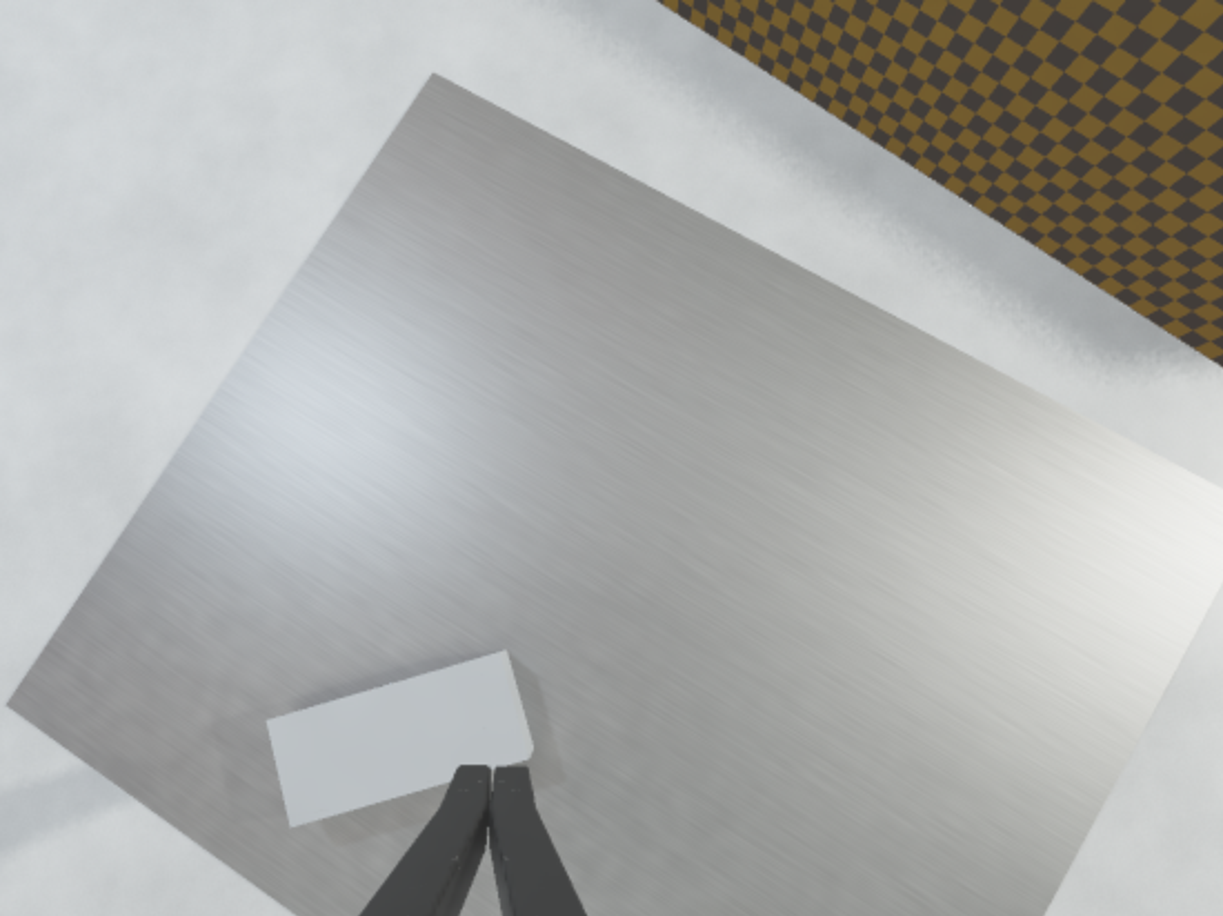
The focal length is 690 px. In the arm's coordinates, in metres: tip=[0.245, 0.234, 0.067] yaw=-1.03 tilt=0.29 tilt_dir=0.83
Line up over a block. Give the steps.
Block: pixel (399, 739)
Spot straight below the gripper: (530, 725)
Gap right in the picture ≈ -0.047 m
Gap up in the picture ≈ -0.003 m
Picture right, in the arm's axes = (cos(yaw), sin(yaw)) = (cos(-1.03), sin(-1.03)) = (0.515, -0.857)
Picture up, in the arm's axes = (-sin(yaw), cos(yaw)) = (0.857, 0.515)
Move = gap right * picture right + gap up * picture up = -0.047 * (0.515, -0.857) + (-0.003) * (0.857, 0.515) = (-0.027, 0.039) m
Goal = tip + move = (0.245, 0.234) + (-0.027, 0.039) = (0.218, 0.273) m
Distance to move = sqrt((-0.027)^2 + 0.039^2) = 0.047 m
Already lined up (within 0.02 m)? 0.047 >= 0.02, so no
